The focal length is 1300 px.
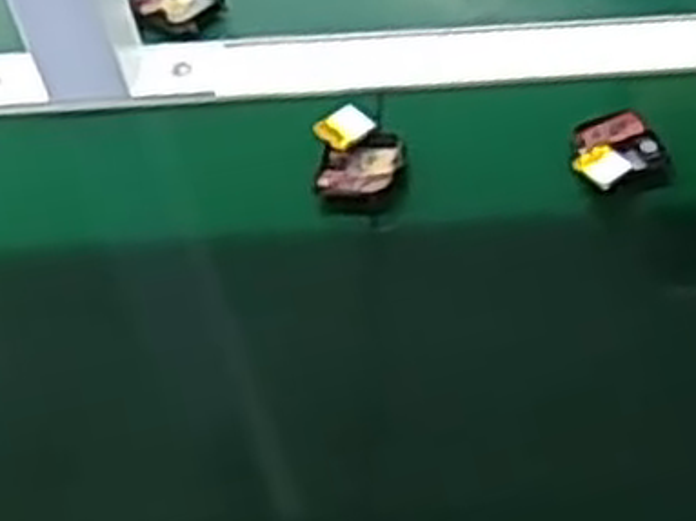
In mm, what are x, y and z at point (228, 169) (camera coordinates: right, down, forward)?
(-62, -49, 734)

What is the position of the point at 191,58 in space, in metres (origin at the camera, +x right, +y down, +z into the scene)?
(-0.075, -0.101, 0.683)

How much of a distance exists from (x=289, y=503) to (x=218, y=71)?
0.350 metres

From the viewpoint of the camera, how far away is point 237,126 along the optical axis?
72.6 centimetres

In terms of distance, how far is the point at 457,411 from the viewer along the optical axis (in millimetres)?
933

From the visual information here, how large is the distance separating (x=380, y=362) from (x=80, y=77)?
1.123 feet

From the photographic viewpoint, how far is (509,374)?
0.933 metres

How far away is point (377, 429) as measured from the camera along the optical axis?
92.6 centimetres

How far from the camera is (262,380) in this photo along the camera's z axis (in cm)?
90.6

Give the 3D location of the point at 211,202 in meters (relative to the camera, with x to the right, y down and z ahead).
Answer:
(-0.071, -0.032, 0.739)

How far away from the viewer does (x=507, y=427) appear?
3.072ft

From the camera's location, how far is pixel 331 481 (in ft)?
3.028

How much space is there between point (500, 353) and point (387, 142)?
350 millimetres

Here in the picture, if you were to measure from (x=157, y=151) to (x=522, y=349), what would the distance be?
32.8 cm

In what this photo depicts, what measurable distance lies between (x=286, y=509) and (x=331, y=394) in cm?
8.3

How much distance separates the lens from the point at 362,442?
3.034 feet

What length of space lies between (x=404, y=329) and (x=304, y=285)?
76mm

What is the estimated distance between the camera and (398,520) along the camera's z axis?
3.051 ft
